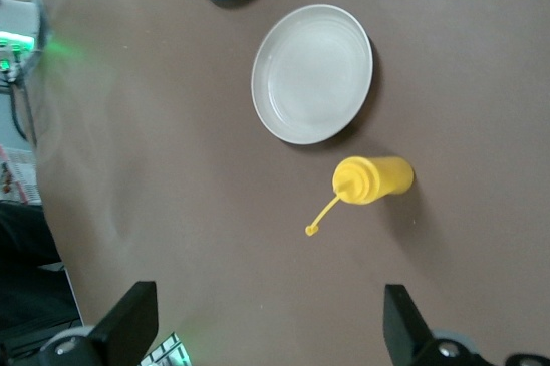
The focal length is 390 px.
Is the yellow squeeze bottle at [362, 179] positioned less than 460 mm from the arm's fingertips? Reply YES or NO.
YES
